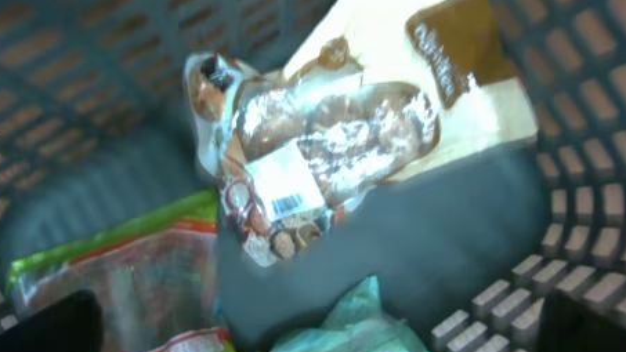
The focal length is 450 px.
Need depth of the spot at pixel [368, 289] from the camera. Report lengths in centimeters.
Estimated at 32.2 centimeters.
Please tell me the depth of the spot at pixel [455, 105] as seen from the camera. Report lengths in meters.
0.307 meters, roughly.
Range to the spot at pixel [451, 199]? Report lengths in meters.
0.338 meters.
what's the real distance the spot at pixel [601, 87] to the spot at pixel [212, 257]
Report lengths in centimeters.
About 25.7 centimeters, straight-line.
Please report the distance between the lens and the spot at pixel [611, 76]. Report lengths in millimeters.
I'd say 236 millimeters.
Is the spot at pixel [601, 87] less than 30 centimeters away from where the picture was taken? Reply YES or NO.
YES
